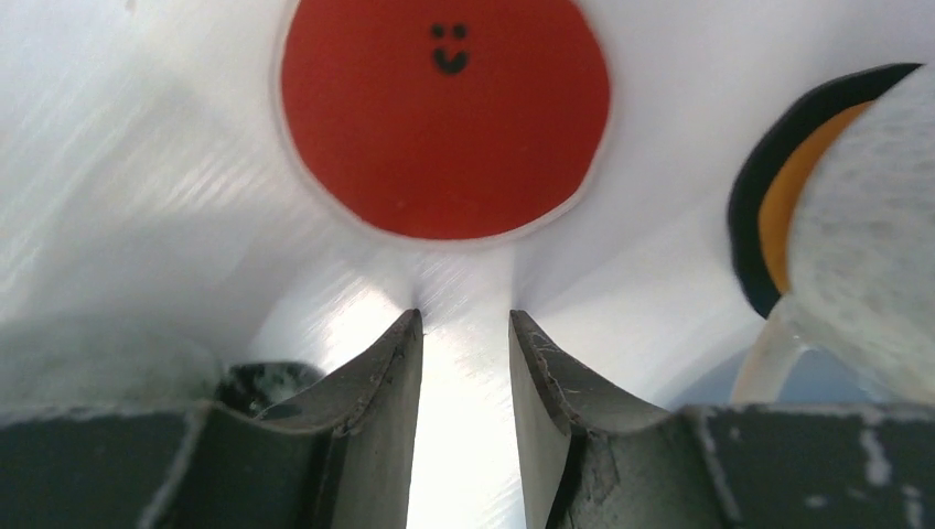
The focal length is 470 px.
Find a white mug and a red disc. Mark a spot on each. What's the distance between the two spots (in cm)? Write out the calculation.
White mug: at (855, 309), depth ≈ 9.9 cm
Red disc: at (445, 93), depth ≈ 12.2 cm
Offset across the image ≈ 10.3 cm
Depth offset = 12.2 − 9.9 = 2.3 cm
Distance = √(offset across the image² + depth offset²) = √(10.3² + 2.3²) = 10.6 cm
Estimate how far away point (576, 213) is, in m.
0.138
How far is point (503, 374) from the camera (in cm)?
16.2
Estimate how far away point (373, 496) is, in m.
0.069
